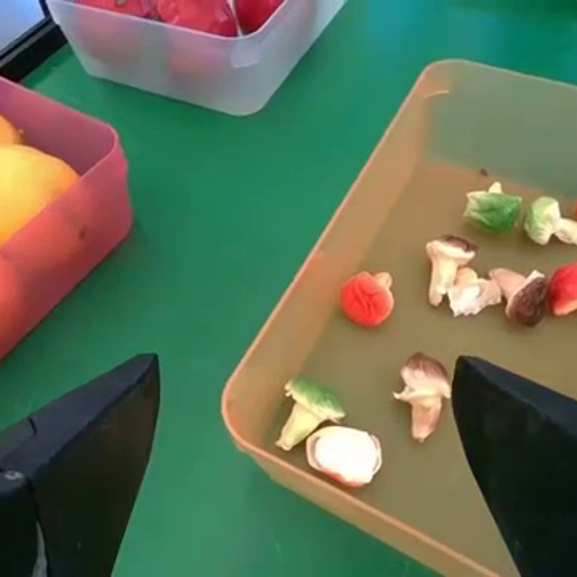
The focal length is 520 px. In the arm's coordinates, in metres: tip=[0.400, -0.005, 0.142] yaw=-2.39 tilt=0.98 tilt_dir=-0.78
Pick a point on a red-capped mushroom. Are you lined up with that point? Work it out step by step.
Red-capped mushroom: at (574, 294)
Where the gripper would land, going straight down: (288, 533)
Gap right in the picture ≈ 0.151 m
Gap up in the picture ≈ 0.106 m
Picture right, in the arm's axes = (cos(yaw), sin(yaw)) = (cos(-2.39), sin(-2.39)) = (-0.731, -0.683)
Picture up, in the arm's axes = (-sin(yaw), cos(yaw)) = (0.683, -0.731)
Move = gap right × picture right + gap up × picture up = 0.151 × (-0.731, -0.683) + 0.106 × (0.683, -0.731) = (-0.038, -0.181) m
New position = tip + move = (0.400, -0.005) + (-0.038, -0.181) = (0.362, -0.186) m
Distance to move = √((-0.038)² + (-0.181)²) = 0.185 m
Lined up (within 0.02 m)? 0.185 ≥ 0.02, so no
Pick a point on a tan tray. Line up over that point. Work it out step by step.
Tan tray: at (564, 141)
Where the gripper would land, going straight down: (288, 533)
Gap right in the picture ≈ 0.167 m
Gap up in the picture ≈ 0.195 m
Picture right, in the arm's axes = (cos(yaw), sin(yaw)) = (cos(-2.39), sin(-2.39)) = (-0.731, -0.683)
Picture up, in the arm's axes = (-sin(yaw), cos(yaw)) = (0.683, -0.731)
Move = gap right × picture right + gap up × picture up = 0.167 × (-0.731, -0.683) + 0.195 × (0.683, -0.731) = (0.011, -0.257) m
New position = tip + move = (0.400, -0.005) + (0.011, -0.257) = (0.411, -0.262) m
Distance to move = √(0.011² + (-0.257)²) = 0.257 m
Lined up to begin with (within 0.02 m)? 0.257 ≥ 0.02, so no
